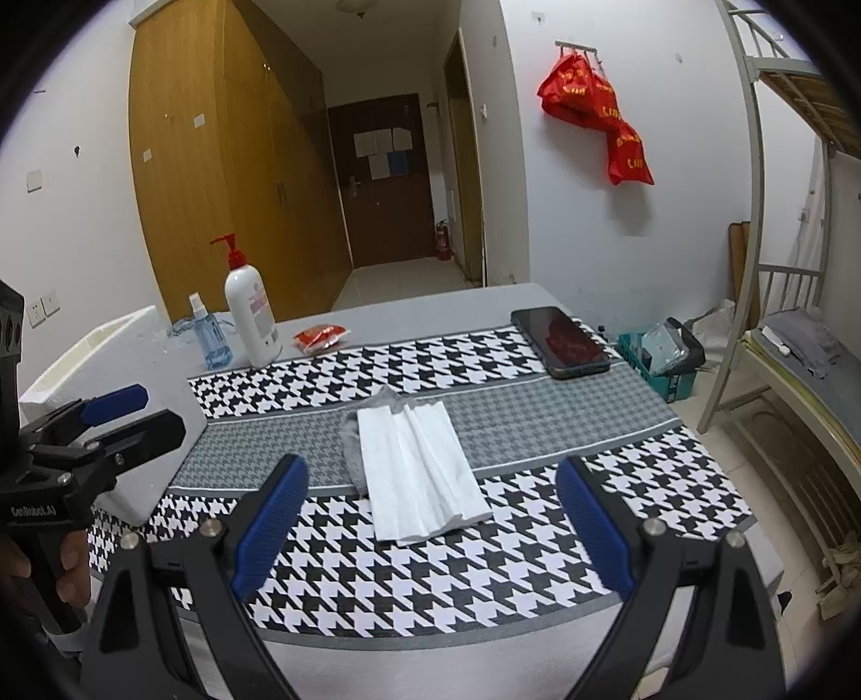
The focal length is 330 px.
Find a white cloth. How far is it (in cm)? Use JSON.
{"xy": [423, 487], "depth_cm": 22.5}
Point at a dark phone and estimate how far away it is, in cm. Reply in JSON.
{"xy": [563, 346], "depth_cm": 36.9}
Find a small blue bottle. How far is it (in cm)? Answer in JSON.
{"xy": [213, 343], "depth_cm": 44.9}
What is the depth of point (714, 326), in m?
1.302
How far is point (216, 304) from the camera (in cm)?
138.8
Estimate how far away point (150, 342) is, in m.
0.248
